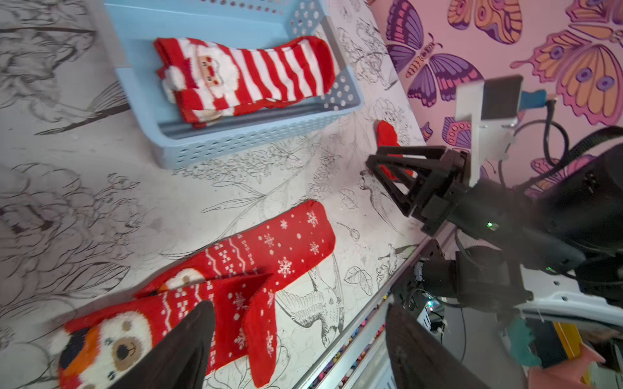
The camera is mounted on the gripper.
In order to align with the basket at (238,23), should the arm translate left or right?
left
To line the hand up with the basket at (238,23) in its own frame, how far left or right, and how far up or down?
9.5 centimetres left, 15.2 centimetres up
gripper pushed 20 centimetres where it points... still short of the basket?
yep
